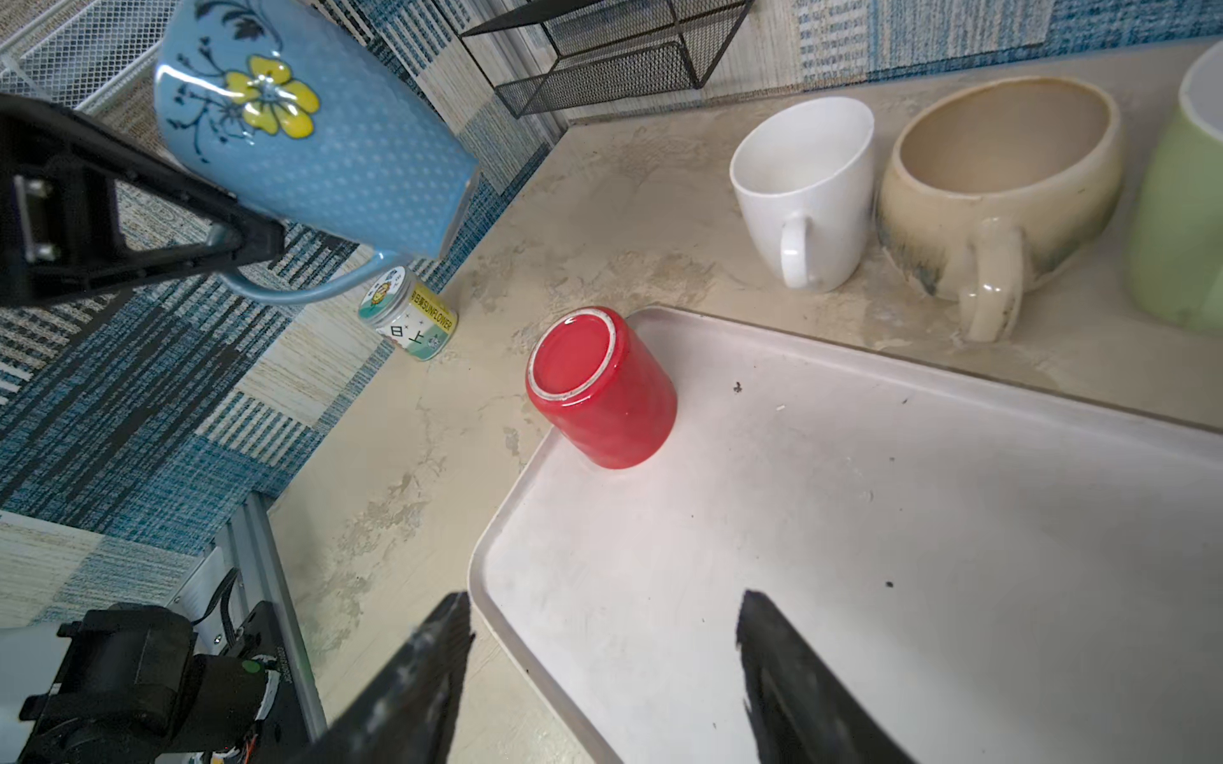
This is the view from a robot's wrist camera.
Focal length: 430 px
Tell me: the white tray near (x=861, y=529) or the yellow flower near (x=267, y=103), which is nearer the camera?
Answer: Of the white tray near (x=861, y=529) and the yellow flower near (x=267, y=103), the one in front from the camera's view is the yellow flower.
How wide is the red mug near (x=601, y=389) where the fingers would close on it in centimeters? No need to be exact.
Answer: To fit around the red mug near (x=601, y=389), the fingers should spread 8 cm.
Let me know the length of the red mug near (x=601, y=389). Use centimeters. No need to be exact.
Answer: The span of the red mug near (x=601, y=389) along its longest direction is 12 cm.
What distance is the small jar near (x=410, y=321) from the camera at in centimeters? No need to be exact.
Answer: The image puts the small jar near (x=410, y=321) at a depth of 53 cm.
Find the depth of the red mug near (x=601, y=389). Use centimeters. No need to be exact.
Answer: The red mug near (x=601, y=389) has a depth from the camera of 27 cm.
